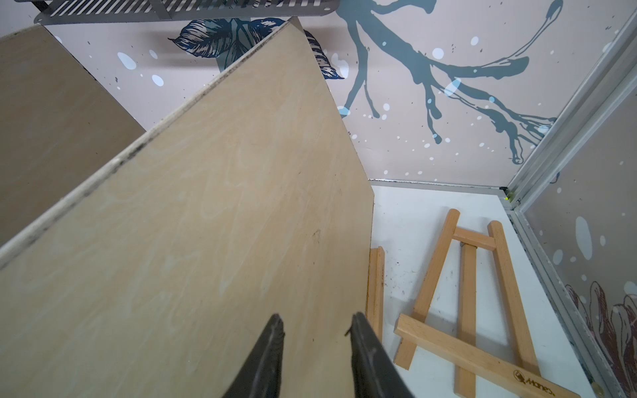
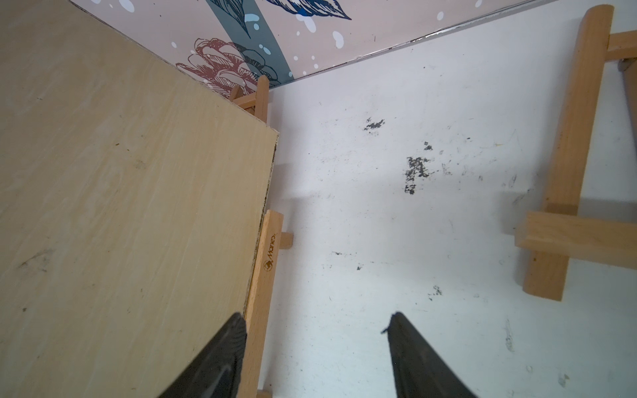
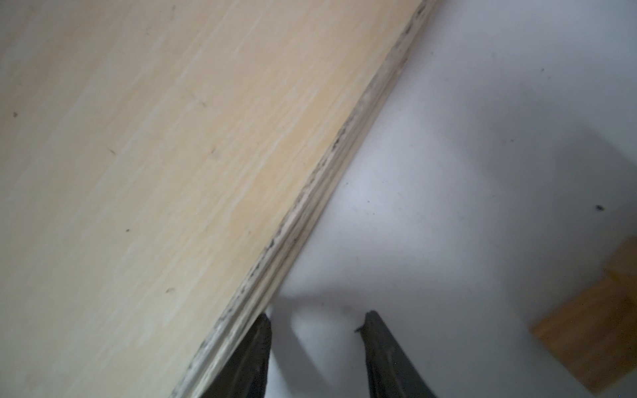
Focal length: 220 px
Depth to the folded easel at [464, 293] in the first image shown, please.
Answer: Roughly 0.348 metres from the viewpoint.
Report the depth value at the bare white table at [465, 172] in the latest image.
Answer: About 0.102 metres.
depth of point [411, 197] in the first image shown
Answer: It's about 0.498 metres away.
